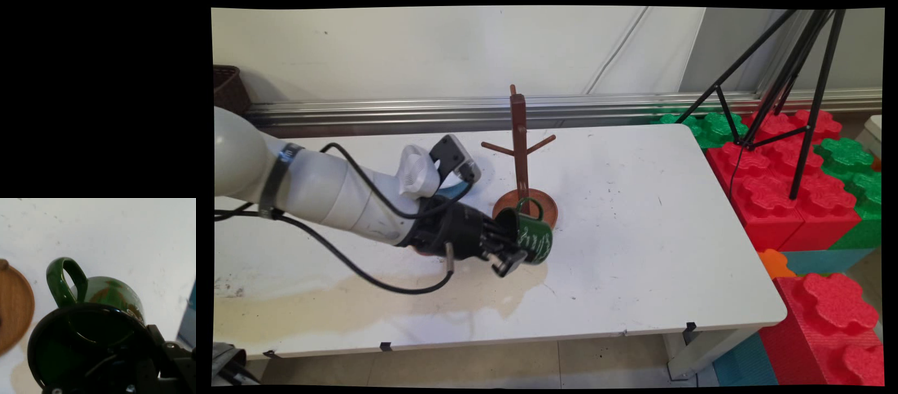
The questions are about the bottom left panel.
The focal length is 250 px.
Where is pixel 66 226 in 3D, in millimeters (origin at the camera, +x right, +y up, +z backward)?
(-54, 122, -433)

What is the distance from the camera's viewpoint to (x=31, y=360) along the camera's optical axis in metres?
0.160

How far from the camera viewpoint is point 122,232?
45.0 cm

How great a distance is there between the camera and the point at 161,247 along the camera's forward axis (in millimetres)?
451

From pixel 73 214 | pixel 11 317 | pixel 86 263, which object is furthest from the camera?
pixel 73 214

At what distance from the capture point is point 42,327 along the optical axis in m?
0.149

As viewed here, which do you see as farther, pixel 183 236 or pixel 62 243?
pixel 183 236

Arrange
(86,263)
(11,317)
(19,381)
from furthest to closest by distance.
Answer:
(86,263) > (11,317) > (19,381)

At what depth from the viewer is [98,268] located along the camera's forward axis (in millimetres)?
406

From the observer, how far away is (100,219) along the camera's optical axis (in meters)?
0.454

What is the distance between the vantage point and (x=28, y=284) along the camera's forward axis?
0.368 meters

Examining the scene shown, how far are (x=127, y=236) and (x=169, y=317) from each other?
0.537 feet

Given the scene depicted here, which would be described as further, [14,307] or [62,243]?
[62,243]

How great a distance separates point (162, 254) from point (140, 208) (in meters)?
0.110

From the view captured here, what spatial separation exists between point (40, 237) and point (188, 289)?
262 mm

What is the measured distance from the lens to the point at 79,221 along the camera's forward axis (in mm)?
443

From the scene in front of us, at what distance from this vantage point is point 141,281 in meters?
0.410

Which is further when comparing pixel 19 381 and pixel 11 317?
pixel 11 317

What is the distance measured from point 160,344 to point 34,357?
80 millimetres

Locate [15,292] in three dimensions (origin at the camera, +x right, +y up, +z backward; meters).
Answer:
(-0.118, 0.005, -0.356)

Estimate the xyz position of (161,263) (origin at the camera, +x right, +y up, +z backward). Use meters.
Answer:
(0.111, 0.058, -0.435)

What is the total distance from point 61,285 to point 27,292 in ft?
0.742

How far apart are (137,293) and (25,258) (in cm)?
18.5
